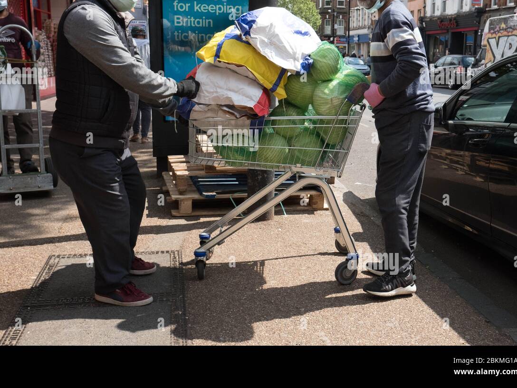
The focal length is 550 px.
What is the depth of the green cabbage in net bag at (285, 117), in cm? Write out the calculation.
Edges: (271, 111), (303, 129)
Real span ≈ 24.4 cm
Span in pixels = √((303 - 271)² + (129 - 111)²) = 37 px
Depth = focal length · real span / span in pixels = 550 · 24.4 / 37 = 362.7 cm
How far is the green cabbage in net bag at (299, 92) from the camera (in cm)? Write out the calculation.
Edges: (303, 74), (303, 110)
Real span ≈ 23.9 cm
Span in pixels = 110 - 74 = 36 px
Depth = focal length · real span / span in pixels = 550 · 23.9 / 36 = 365.1 cm
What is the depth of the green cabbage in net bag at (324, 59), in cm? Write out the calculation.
Edges: (325, 41), (325, 81)
Real span ≈ 26.0 cm
Span in pixels = 81 - 41 = 40 px
Depth = focal length · real span / span in pixels = 550 · 26.0 / 40 = 357.5 cm
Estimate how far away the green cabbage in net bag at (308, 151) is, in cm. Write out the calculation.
Edges: (306, 130), (306, 167)
Real span ≈ 24.1 cm
Span in pixels = 167 - 130 = 37 px
Depth = focal length · real span / span in pixels = 550 · 24.1 / 37 = 358.2 cm
